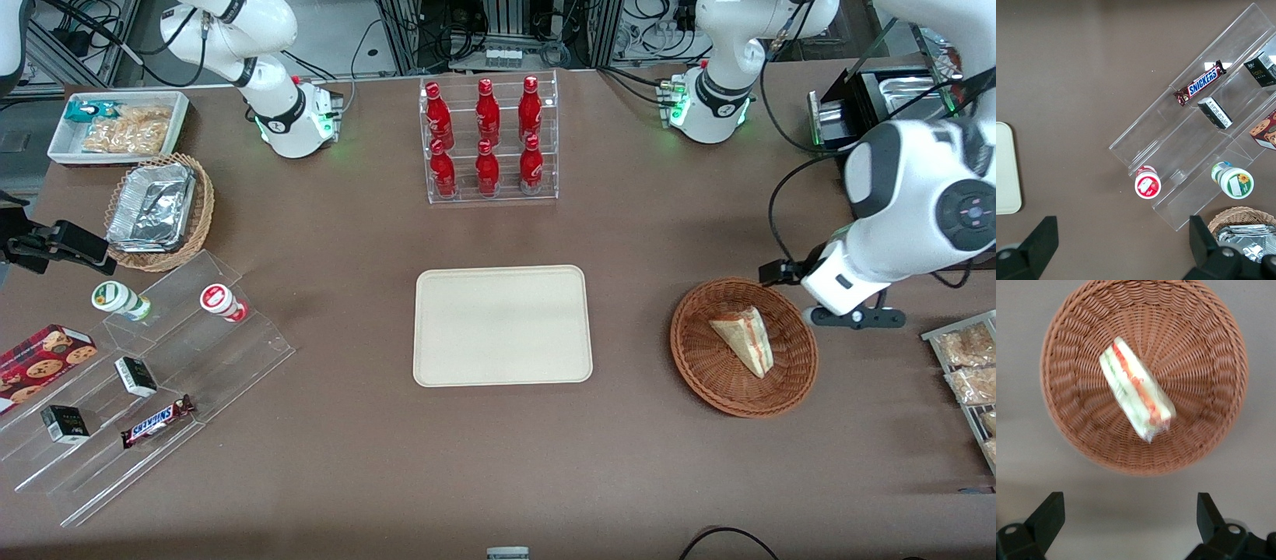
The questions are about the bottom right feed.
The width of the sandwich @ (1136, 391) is 55 millimeters.
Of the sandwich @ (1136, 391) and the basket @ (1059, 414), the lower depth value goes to the sandwich.
